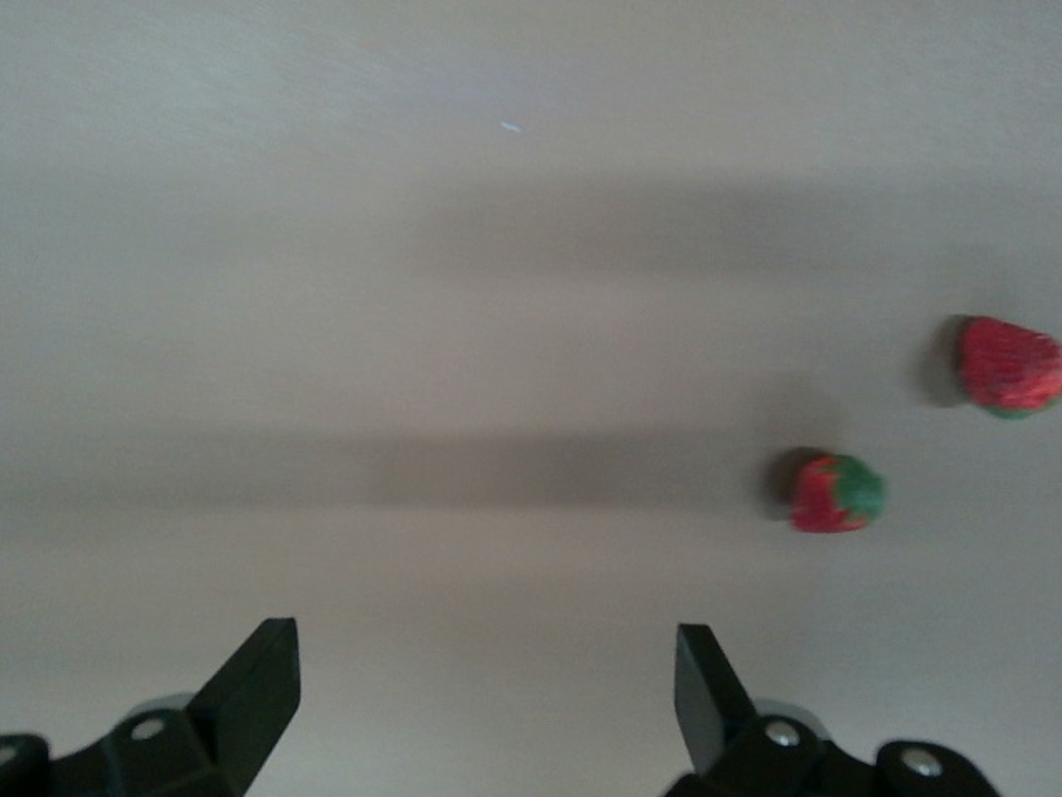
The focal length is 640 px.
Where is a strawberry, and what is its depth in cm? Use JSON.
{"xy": [1008, 361], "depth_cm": 23.1}
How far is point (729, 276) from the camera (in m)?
0.24
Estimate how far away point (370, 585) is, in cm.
28.2
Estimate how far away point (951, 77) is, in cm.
21.2
